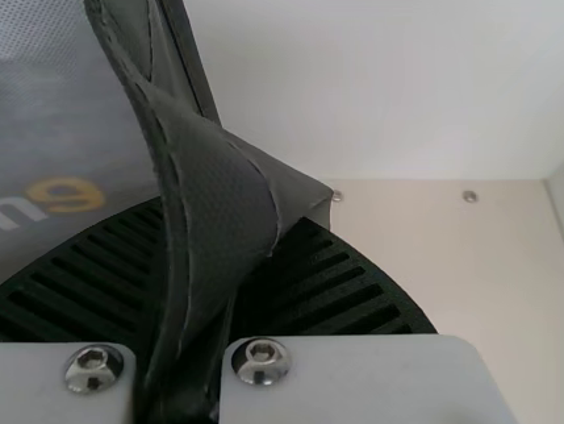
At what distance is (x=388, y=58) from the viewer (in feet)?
1.286

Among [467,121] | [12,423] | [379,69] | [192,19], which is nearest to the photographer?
[12,423]

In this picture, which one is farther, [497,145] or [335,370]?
[497,145]

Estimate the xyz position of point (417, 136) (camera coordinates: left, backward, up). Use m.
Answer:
(-0.126, -0.490, 0.072)

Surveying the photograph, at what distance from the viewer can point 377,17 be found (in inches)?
13.93

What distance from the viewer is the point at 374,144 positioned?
19.60 inches

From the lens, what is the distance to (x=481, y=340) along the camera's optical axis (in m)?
0.491

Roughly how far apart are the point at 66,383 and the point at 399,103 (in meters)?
0.415

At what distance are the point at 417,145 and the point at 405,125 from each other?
3.8 cm

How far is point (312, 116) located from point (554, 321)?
296mm

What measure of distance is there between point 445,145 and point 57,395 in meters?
0.487

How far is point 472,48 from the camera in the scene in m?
0.387

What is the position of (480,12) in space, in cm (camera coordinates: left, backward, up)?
(-13.7, -35.5, 13.8)

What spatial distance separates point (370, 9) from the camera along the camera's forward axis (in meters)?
0.347

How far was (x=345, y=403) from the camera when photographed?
64mm

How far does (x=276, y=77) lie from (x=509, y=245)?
11.82 inches

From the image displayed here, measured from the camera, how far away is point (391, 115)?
458mm

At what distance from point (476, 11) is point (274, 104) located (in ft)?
0.556

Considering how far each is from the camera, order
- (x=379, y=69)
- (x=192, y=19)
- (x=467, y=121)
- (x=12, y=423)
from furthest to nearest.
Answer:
(x=467, y=121) → (x=379, y=69) → (x=192, y=19) → (x=12, y=423)

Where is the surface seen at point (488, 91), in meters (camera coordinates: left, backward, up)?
(-0.171, -0.434, 0.101)

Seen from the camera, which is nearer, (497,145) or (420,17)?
(420,17)

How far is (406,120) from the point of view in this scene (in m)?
0.467

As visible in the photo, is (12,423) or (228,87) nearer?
(12,423)
